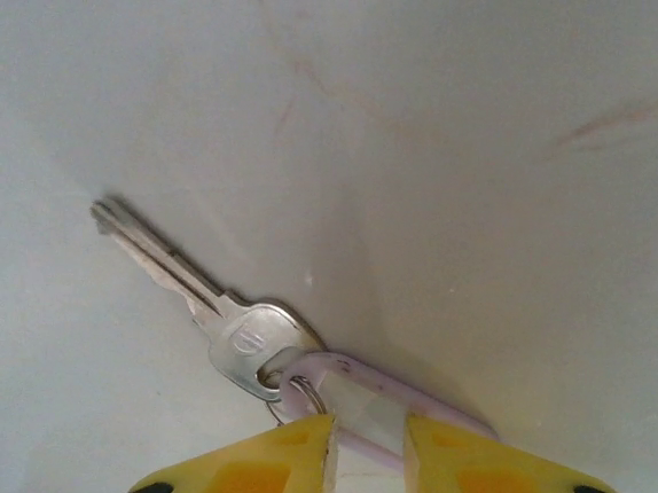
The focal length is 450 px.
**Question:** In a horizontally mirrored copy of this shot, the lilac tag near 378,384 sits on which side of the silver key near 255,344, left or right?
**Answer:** Left.

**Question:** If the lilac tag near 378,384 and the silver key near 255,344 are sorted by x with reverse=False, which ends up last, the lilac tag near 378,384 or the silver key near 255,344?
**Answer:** The lilac tag.

